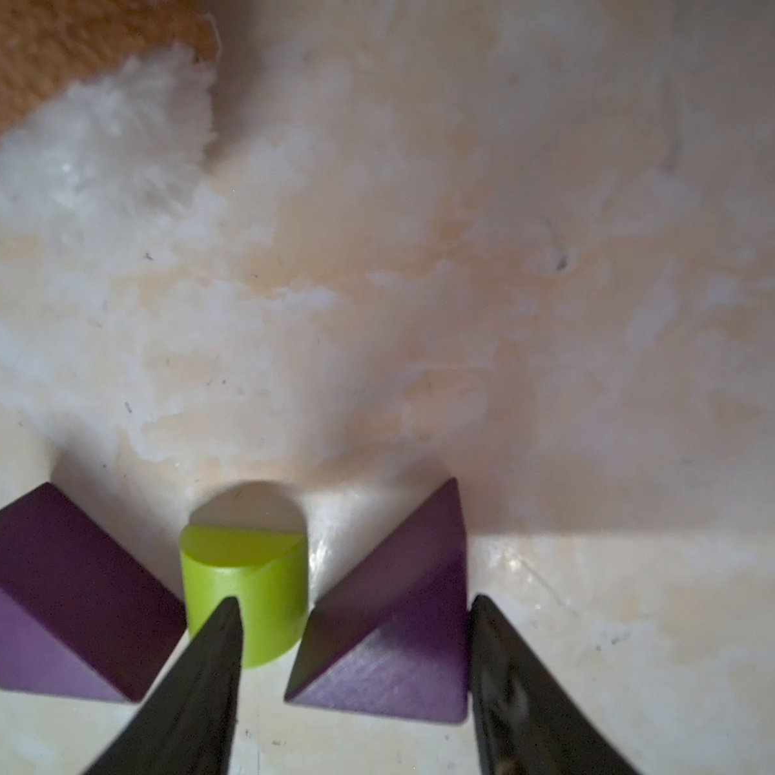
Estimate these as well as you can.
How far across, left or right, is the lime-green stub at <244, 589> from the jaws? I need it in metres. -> That's 0.026 m to the left.
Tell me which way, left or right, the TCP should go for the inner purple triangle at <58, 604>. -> For the inner purple triangle at <58, 604>, it's left.
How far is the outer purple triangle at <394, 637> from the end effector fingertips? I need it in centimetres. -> The outer purple triangle at <394, 637> is 1.1 cm away.
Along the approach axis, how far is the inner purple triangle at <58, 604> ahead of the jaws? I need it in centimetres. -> I'd say 1.3 cm.
